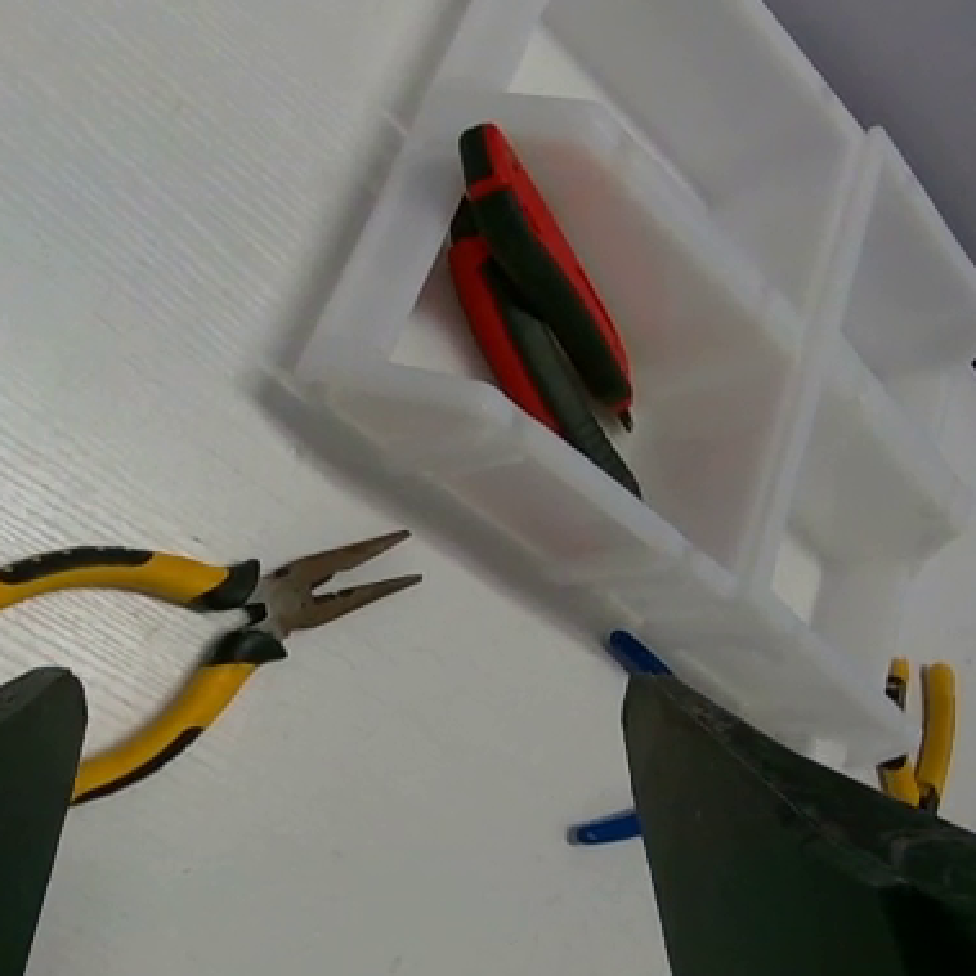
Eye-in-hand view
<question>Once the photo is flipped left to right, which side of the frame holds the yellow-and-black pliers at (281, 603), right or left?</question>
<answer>right</answer>
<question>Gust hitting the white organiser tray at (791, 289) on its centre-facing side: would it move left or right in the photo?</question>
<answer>right</answer>
